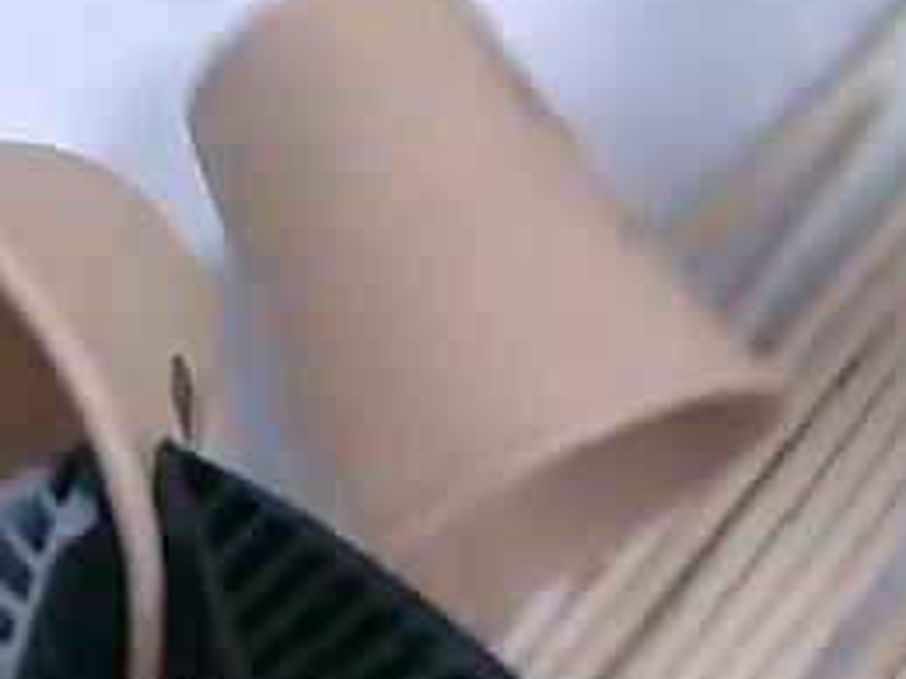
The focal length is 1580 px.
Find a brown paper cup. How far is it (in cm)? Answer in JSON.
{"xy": [515, 390], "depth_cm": 21.4}
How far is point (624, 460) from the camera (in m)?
0.27
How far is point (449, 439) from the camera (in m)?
0.22
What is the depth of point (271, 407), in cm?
29.5
